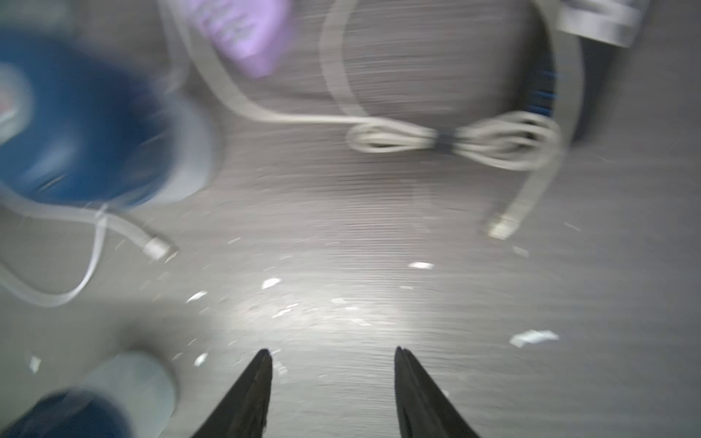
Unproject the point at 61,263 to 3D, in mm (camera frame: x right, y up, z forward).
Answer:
(-282, -40, 251)

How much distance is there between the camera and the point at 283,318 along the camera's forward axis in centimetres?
23.2

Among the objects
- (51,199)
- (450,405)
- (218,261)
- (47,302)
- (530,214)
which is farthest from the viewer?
(47,302)

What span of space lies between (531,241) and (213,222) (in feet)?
0.908

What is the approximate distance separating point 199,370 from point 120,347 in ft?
0.287

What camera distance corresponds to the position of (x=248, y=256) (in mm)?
229

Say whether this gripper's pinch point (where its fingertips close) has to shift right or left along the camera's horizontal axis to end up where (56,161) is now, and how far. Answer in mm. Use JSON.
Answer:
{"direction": "left", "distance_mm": 130}

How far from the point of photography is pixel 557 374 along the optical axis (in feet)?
0.688

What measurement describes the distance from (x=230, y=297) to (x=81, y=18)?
27.2cm

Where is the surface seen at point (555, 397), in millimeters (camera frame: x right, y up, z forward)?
(188, -142, 212)

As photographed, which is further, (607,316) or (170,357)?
(170,357)

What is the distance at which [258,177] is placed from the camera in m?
0.220

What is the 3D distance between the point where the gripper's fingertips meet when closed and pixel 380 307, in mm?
132

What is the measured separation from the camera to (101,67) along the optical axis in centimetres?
12.8

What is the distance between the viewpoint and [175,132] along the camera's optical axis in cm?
16.8

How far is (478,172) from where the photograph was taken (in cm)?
19.9

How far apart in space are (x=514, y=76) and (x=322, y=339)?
259 mm

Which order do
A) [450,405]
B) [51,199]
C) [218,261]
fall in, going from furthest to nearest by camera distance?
1. [218,261]
2. [51,199]
3. [450,405]

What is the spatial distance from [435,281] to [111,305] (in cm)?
31.8

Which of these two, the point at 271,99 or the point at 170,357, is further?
the point at 170,357

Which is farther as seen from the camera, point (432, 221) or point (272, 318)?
point (272, 318)

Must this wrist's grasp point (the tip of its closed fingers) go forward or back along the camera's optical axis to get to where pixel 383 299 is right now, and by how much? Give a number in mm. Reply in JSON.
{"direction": "forward", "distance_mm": 124}

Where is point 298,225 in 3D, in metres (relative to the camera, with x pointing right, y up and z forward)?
(-0.035, -0.003, 0.220)

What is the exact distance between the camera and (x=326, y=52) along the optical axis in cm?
20.2

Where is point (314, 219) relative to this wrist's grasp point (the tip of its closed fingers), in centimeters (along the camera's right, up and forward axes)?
(-2.2, 5.2, 12.3)

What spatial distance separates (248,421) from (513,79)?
0.255m

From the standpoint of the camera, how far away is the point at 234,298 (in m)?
0.235
